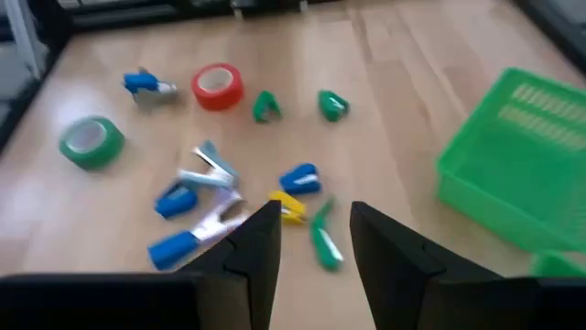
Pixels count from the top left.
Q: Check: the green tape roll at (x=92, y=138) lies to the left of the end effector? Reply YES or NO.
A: YES
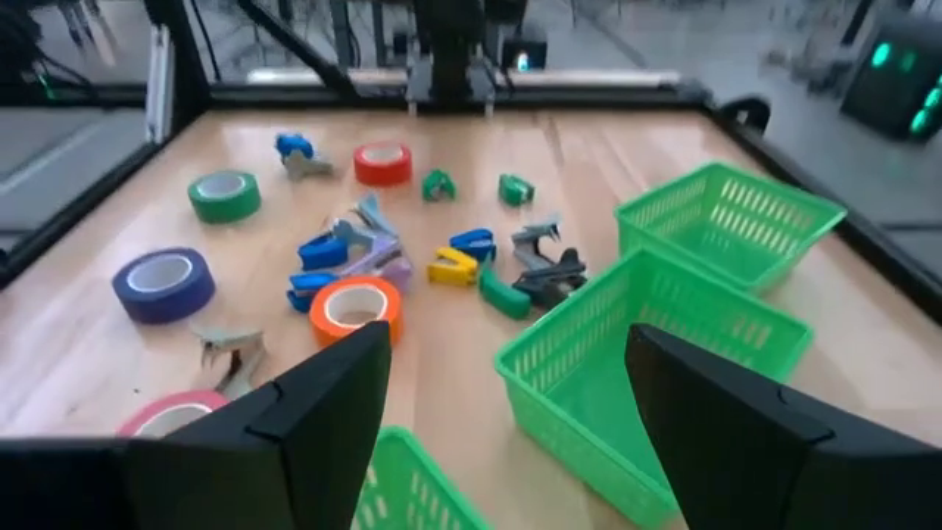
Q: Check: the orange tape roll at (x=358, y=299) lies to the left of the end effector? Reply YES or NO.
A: YES
